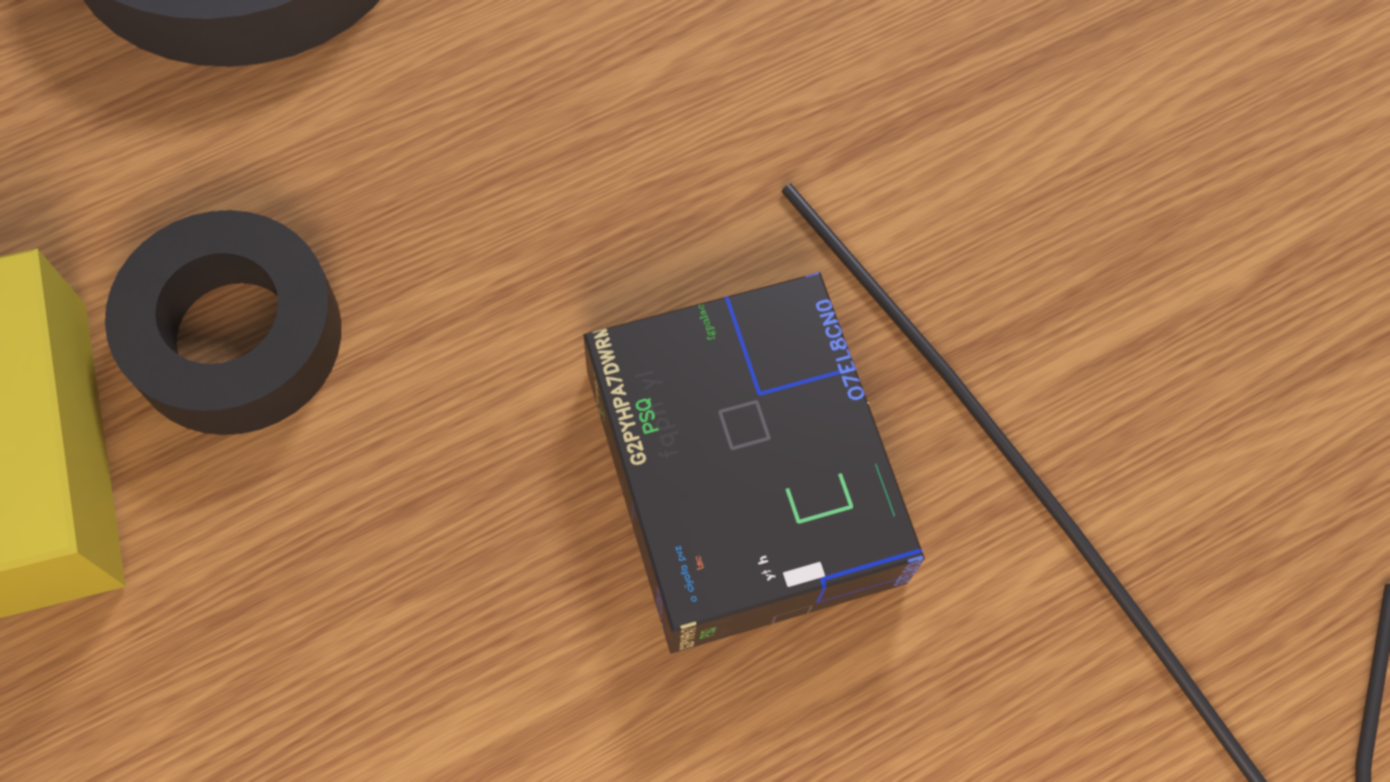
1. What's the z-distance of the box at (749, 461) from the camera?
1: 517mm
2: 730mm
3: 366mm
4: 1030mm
3
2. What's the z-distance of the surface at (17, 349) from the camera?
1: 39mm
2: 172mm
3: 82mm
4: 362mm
4
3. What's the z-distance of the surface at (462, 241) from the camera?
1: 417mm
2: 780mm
1
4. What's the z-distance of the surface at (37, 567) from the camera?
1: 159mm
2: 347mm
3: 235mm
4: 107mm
2
